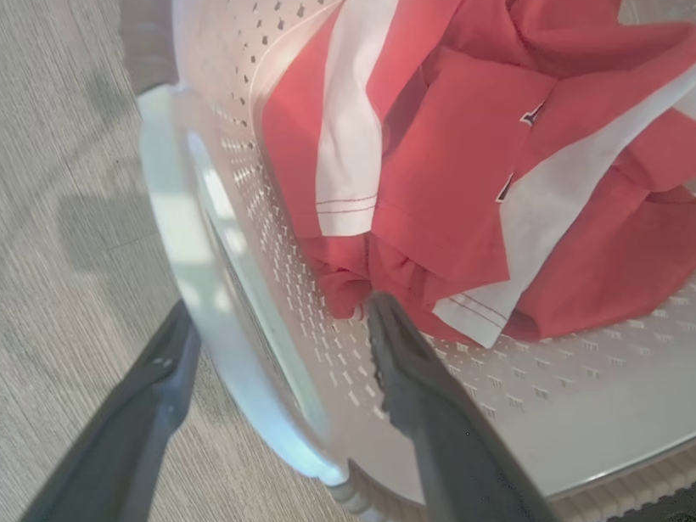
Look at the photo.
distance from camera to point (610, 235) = 21.2 cm.
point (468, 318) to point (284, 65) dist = 15.3 cm.
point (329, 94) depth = 18.8 cm.
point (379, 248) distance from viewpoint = 21.0 cm.
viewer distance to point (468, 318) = 21.5 cm.
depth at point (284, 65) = 19.8 cm.
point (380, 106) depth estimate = 18.6 cm.
